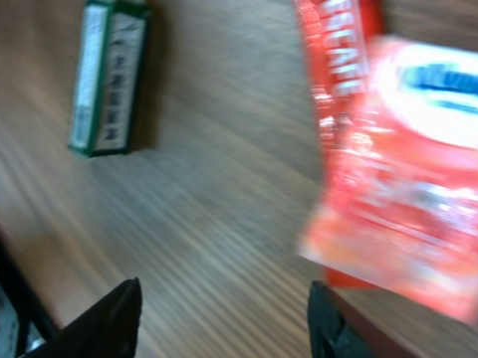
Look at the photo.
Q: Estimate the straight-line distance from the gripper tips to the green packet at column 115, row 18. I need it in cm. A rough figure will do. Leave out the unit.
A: 16
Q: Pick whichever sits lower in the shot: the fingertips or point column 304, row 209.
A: the fingertips
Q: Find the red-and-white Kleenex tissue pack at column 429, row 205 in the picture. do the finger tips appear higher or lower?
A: lower
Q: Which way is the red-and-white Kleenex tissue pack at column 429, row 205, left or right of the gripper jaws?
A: right
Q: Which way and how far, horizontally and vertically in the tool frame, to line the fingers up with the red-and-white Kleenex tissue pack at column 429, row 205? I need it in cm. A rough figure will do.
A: 6 to the right and 3 up
